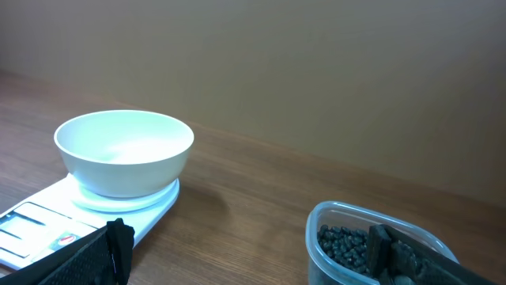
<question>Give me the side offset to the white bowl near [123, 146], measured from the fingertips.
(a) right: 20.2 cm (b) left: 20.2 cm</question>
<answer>b</answer>
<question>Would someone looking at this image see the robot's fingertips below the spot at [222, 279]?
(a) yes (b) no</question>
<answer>b</answer>
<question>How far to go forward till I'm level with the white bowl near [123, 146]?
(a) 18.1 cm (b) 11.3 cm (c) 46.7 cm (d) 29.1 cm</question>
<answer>d</answer>
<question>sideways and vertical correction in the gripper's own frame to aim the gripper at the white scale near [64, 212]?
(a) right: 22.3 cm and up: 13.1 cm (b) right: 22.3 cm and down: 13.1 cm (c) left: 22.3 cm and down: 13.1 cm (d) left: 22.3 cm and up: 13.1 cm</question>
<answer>c</answer>
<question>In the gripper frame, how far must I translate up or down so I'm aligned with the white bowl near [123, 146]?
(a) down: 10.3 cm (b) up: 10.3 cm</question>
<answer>a</answer>
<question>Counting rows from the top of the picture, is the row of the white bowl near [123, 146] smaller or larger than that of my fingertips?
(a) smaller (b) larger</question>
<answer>a</answer>
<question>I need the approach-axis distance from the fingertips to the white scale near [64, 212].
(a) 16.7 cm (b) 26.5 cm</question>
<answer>a</answer>
